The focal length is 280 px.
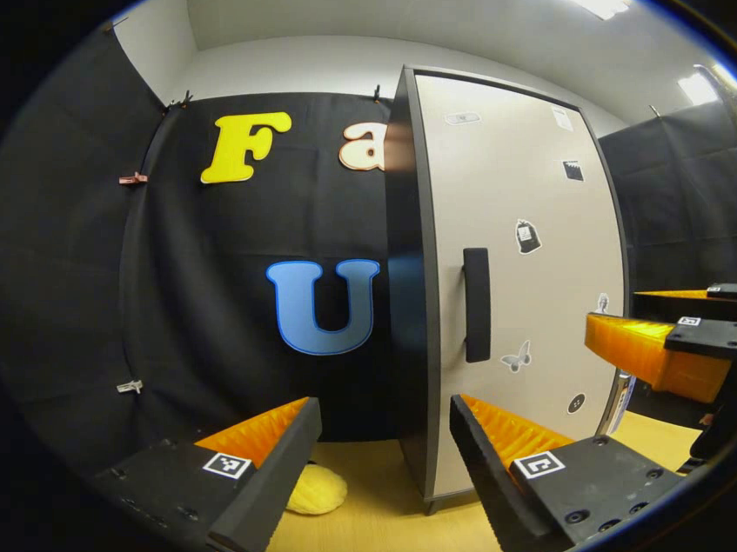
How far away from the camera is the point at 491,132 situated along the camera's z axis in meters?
0.337

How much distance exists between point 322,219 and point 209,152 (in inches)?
19.23

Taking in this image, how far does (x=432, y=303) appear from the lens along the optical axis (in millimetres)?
320

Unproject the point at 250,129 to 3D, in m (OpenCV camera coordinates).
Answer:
(-0.409, -0.556, 0.757)

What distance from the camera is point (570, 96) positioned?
1200 mm

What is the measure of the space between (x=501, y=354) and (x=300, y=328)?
571 millimetres

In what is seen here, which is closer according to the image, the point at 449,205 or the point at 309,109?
the point at 449,205

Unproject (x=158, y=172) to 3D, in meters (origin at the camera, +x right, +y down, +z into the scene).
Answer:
(-0.736, -0.395, 0.700)

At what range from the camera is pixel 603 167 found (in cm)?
34.2

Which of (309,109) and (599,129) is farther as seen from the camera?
(599,129)

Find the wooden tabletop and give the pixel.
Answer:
(386, 535)

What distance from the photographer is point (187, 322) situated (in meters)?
0.698

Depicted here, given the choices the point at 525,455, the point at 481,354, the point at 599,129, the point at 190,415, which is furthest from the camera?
the point at 599,129

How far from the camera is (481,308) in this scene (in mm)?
310

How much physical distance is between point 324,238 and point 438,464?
0.686 metres

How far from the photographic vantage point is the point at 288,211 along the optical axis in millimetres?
773

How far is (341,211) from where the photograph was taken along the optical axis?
803 mm

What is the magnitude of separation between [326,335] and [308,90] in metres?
0.993
